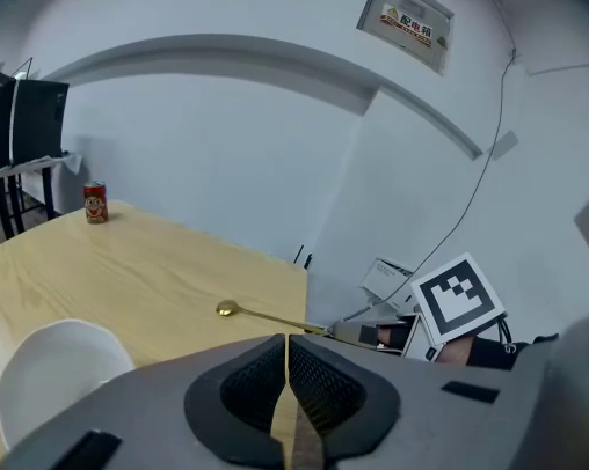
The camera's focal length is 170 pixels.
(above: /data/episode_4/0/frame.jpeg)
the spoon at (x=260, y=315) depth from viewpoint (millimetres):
233
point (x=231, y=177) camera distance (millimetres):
867
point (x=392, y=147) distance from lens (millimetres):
730
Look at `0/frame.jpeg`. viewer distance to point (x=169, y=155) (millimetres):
814
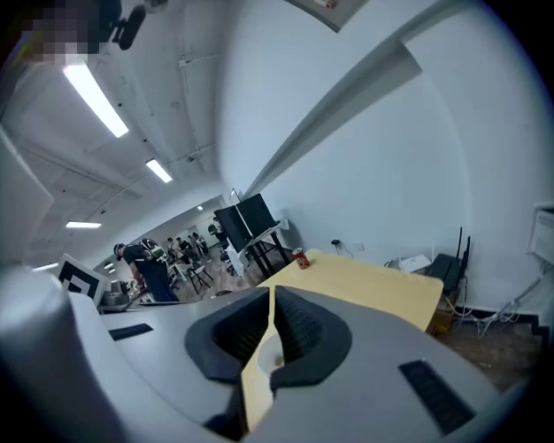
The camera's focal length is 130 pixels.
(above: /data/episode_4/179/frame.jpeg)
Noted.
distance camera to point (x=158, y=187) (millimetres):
3355
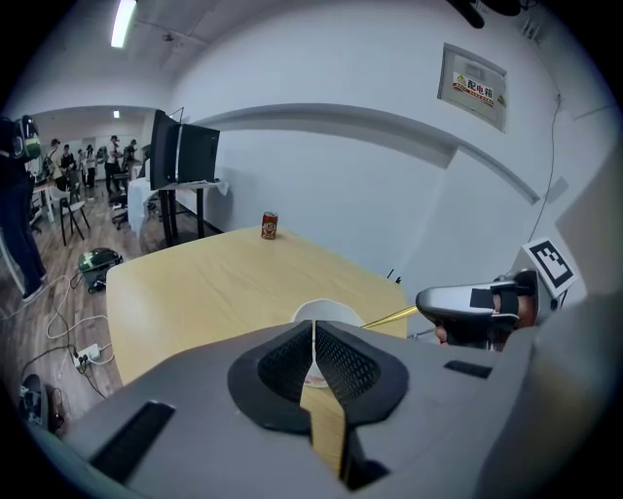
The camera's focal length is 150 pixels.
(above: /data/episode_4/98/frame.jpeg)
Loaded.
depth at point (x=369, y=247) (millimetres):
1006
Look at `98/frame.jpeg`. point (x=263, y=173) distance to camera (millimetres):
1222
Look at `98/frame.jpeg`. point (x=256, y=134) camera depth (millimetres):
1139
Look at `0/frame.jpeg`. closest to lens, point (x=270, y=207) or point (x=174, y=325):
point (x=174, y=325)
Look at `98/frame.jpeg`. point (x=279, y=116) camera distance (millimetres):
997
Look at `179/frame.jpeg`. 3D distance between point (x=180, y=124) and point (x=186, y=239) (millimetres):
3567
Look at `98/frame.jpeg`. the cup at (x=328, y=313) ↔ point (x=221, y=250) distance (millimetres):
337
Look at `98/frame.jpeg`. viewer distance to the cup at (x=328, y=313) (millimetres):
198
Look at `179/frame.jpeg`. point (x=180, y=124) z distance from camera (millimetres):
1929
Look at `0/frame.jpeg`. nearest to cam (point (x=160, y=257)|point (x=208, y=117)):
point (x=160, y=257)
